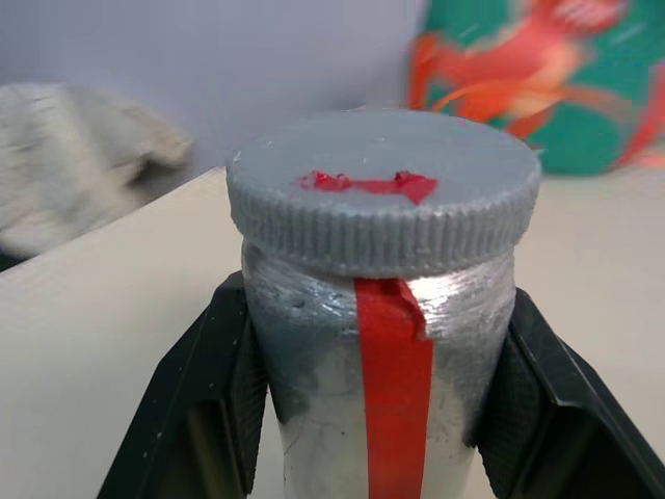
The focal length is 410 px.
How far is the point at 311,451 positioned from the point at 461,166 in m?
0.055

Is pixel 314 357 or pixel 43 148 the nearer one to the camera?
pixel 314 357

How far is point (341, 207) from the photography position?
0.172 ft

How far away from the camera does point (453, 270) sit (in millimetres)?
56

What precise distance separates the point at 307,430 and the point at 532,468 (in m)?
0.036

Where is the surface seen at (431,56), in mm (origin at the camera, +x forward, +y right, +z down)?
(438, 106, -206)

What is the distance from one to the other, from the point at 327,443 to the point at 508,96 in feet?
1.445

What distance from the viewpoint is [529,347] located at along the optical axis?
0.208ft

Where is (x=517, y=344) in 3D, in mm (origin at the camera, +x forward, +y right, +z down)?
(65, 30, 15)

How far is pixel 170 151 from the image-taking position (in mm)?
821

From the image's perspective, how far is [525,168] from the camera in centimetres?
6.1

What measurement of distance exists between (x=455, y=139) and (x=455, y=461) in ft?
0.187

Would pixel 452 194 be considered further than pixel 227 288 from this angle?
No

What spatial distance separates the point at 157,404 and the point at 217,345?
0.039ft

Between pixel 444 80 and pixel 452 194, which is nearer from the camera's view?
pixel 452 194

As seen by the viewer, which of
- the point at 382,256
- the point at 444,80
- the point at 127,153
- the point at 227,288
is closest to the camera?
the point at 382,256

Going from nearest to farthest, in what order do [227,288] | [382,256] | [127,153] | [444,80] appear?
[382,256], [227,288], [444,80], [127,153]

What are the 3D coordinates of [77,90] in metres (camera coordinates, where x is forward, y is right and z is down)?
(0.825, -0.518, -0.320)

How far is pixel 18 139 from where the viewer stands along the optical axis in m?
0.832

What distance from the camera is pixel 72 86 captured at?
32.59 inches

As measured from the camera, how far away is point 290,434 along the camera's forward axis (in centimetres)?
7.6

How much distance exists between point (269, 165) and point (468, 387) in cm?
4.6

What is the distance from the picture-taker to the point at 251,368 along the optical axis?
0.068m
